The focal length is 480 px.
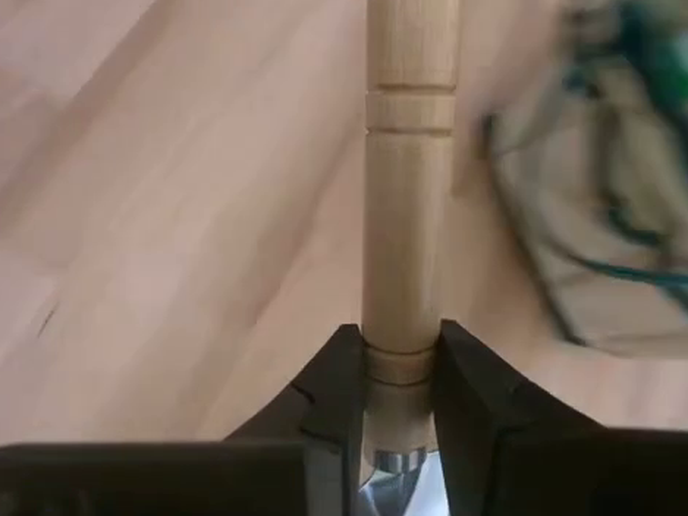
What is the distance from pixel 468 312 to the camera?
0.296m

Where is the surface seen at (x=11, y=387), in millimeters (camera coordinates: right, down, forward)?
(-149, 58, 211)

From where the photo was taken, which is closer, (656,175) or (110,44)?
(656,175)

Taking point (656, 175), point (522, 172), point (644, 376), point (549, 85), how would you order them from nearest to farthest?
point (656, 175)
point (549, 85)
point (522, 172)
point (644, 376)

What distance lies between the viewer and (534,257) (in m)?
0.309

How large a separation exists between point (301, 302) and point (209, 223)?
2.59 inches

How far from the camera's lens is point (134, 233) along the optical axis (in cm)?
24.2

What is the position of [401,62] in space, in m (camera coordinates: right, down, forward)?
(0.010, -0.034, 0.083)

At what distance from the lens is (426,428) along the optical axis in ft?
0.331

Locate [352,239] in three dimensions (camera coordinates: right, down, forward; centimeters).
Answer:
(0.5, -1.1, 28.1)

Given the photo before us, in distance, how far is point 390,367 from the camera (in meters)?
0.096

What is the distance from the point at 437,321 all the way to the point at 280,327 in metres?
0.171

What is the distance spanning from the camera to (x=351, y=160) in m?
0.291

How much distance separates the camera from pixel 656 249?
0.216 m

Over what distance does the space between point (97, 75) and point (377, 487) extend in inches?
9.77

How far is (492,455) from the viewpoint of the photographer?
65mm

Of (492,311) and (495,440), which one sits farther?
(492,311)

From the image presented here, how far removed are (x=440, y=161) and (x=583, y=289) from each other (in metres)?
0.226

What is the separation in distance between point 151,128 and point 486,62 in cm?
23.5

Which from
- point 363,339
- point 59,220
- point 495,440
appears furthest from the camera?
point 59,220

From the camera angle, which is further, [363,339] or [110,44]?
[110,44]

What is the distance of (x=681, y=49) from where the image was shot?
0.220 meters

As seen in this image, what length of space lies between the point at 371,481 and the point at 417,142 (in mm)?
79
